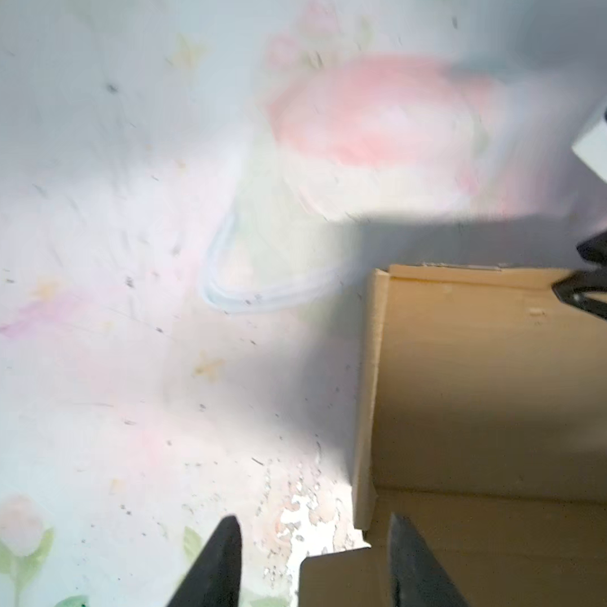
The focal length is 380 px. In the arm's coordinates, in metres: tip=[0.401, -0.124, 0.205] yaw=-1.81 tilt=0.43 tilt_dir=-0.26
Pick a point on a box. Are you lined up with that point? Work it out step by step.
Box: pixel (594, 488)
Going straight down, the gripper lands at: (304, 371)
Error right in the image ~ 0.221 m
Error up in the image ~ -0.081 m
Image right, in the arm's axes = (cos(yaw), sin(yaw)) = (cos(-1.81), sin(-1.81)) = (-0.237, -0.972)
Image up, in the arm's axes = (-sin(yaw), cos(yaw)) = (0.972, -0.237)
Move = error right * image right + error up * image up = 0.221 * (-0.237, -0.972) + (-0.081) * (0.972, -0.237) = (-0.131, -0.196) m
Goal = tip + move = (0.401, -0.124) + (-0.131, -0.196) = (0.270, -0.320) m
Length of the move = sqrt((-0.131)**2 + (-0.196)**2) = 0.236 m
Lined up (within 0.02 m)? 0.236 >= 0.02, so no
